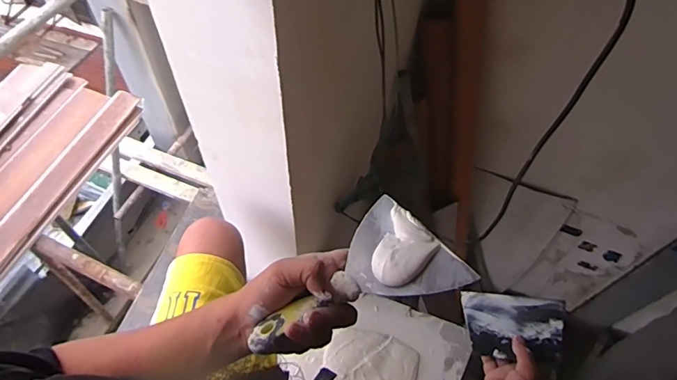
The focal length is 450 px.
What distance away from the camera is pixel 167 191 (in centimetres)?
269.8

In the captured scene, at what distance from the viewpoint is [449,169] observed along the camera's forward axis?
2.050 metres

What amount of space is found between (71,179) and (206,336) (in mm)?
1274

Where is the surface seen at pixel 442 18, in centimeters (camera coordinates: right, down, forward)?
(34.1, -56.2, 147.7)

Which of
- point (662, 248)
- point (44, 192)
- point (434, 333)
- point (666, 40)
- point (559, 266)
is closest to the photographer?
point (434, 333)

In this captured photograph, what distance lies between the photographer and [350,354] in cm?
109.2

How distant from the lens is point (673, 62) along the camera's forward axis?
61.84 inches

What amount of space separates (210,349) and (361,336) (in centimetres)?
73.6

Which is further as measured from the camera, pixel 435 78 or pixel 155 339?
pixel 435 78

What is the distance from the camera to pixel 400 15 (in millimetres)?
1515

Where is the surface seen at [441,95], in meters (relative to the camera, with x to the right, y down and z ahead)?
(0.381, -0.350, 1.676)

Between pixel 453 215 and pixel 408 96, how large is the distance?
2.662ft

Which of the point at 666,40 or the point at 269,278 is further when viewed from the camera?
the point at 666,40

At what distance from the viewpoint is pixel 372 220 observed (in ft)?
1.600

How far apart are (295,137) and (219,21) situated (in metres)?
0.444

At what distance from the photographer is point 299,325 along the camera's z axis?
0.396 metres

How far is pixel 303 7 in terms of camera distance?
2.747 ft

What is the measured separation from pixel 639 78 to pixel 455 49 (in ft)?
2.420

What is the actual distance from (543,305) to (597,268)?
211.6 cm

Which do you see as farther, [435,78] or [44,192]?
[435,78]

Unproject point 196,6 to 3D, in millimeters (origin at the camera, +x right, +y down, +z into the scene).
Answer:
(-172, -222, 547)

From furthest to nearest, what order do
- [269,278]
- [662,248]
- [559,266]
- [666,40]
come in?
[559,266] > [662,248] > [666,40] > [269,278]

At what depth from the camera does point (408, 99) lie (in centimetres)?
153.6
